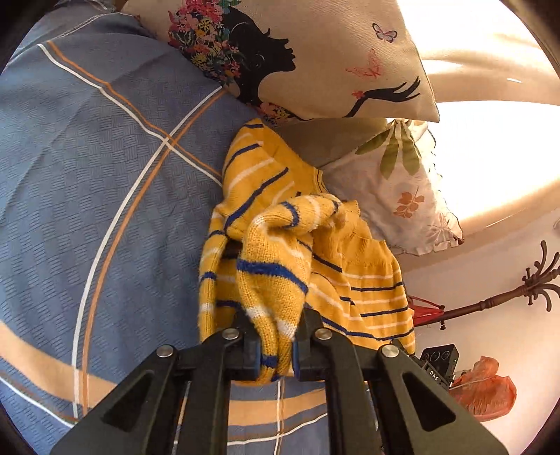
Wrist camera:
Prompt: Is the point at (98, 211) at less than 0.08 meters from the camera?
(A) Yes
(B) No
Response: B

Prompt: The point at (410, 155): how much farther than the point at (111, 304)?
(A) 0.417 meters
(B) 0.289 meters
(C) 0.201 meters
Response: C

Prompt: how far between the point at (109, 314) and the point at (372, 99)
(A) 0.315 meters
(B) 0.150 meters
(C) 0.072 meters
(D) 0.034 meters
Response: A

Prompt: Which of the point at (174, 239) and the point at (109, 314) is at the front, depth-wise?
(A) the point at (109, 314)
(B) the point at (174, 239)
Response: A

Prompt: How far are the point at (98, 211) and the point at (410, 155) from each other?
(A) 0.796 meters
(B) 0.417 meters
Response: B

Prompt: Give me the range from the camera to the point at (372, 99).
(A) 0.697 meters
(B) 0.196 meters
(C) 0.299 meters
(D) 0.457 meters
Response: B

Prompt: Compute the depth of the point at (314, 77) in camera coordinates.
(A) 0.187 meters
(B) 0.381 meters
(C) 0.775 meters
Response: A

Prompt: What is the direct line distance between the point at (314, 77) and the point at (111, 304)?
(A) 0.152 meters
(B) 0.274 meters
(C) 0.494 meters
Response: B

